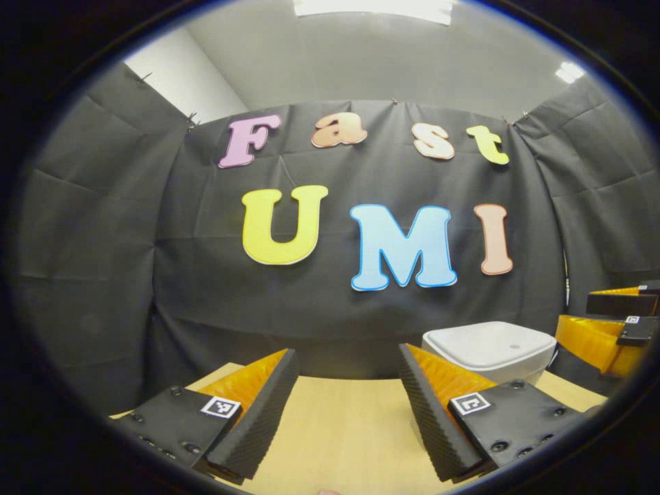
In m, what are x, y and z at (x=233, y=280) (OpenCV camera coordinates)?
(-0.370, 0.142, 0.775)

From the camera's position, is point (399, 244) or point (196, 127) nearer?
point (399, 244)

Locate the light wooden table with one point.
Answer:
(339, 426)

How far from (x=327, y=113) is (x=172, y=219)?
941mm

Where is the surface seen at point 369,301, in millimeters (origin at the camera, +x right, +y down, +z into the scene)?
(131, 203, 702)

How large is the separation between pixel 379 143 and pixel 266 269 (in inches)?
28.80

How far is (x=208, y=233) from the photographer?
819mm

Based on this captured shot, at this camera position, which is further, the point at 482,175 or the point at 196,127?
the point at 196,127

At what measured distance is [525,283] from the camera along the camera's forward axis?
633 millimetres

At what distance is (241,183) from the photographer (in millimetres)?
845

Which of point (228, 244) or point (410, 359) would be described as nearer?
point (410, 359)

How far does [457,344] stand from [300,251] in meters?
0.590

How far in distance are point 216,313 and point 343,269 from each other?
1.799 feet

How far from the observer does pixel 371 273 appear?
0.715 metres

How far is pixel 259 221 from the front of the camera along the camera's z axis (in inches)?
31.33

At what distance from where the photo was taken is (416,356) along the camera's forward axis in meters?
0.121

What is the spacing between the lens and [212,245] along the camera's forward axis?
0.807 m

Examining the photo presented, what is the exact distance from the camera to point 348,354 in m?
0.679
